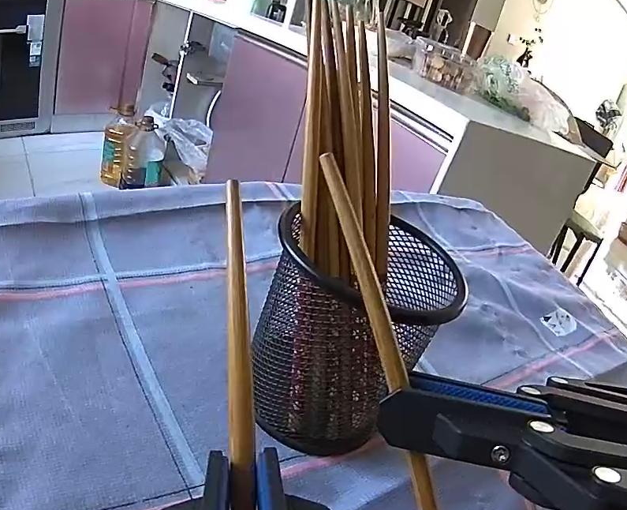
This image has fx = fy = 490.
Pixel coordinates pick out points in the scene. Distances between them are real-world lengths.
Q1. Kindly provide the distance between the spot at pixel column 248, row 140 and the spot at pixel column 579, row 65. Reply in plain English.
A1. As the crow flies, the spot at pixel column 248, row 140 to the spot at pixel column 579, row 65 is 500.5 cm.

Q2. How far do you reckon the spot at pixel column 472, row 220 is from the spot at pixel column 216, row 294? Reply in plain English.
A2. From the spot at pixel column 472, row 220 to the spot at pixel column 216, row 294 it is 36.6 cm.

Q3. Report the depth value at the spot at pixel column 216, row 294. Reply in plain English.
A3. The distance from the camera to the spot at pixel column 216, row 294 is 30.7 cm.

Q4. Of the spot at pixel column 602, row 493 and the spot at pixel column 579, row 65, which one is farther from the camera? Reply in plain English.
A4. Ranking the spot at pixel column 579, row 65 and the spot at pixel column 602, row 493 by depth, the farther comes out as the spot at pixel column 579, row 65.

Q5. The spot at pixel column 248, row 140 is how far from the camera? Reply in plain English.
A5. From the lens, the spot at pixel column 248, row 140 is about 132.7 cm away.

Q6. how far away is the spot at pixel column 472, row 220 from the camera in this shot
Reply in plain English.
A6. The spot at pixel column 472, row 220 has a depth from the camera of 56.2 cm.

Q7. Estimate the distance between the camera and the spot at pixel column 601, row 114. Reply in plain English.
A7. The depth of the spot at pixel column 601, row 114 is 516.2 cm.

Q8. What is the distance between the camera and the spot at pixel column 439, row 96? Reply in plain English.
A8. In this image, the depth of the spot at pixel column 439, row 96 is roughly 84.7 cm.

